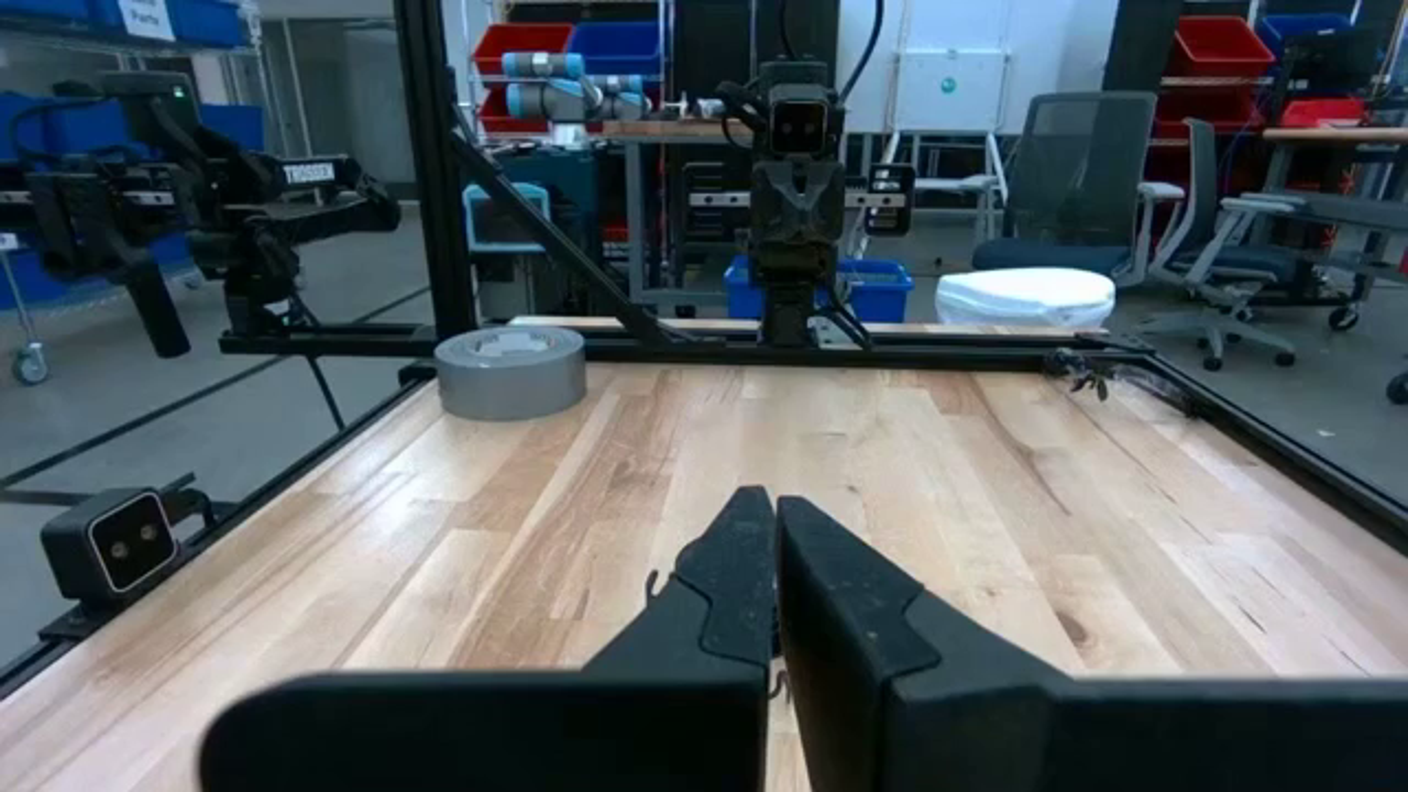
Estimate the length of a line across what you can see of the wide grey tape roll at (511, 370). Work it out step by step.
Actual size ≈ 12.6 cm
Edge pixels: (438, 374), (584, 374)
Apparent size = 584 - 438 = 146 px
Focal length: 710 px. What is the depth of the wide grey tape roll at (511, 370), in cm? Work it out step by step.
Distance from the camera = focal length · actual size / apparent size = 710 · 12.6 / 146 = 61.3 cm
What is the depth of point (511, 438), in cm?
58.3
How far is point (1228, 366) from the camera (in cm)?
314.2
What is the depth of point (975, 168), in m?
4.89
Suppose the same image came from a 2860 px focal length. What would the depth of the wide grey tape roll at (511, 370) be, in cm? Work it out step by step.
Distance from the camera = focal length · actual size / apparent size = 2860 · 12.6 / 146 = 246.8 cm
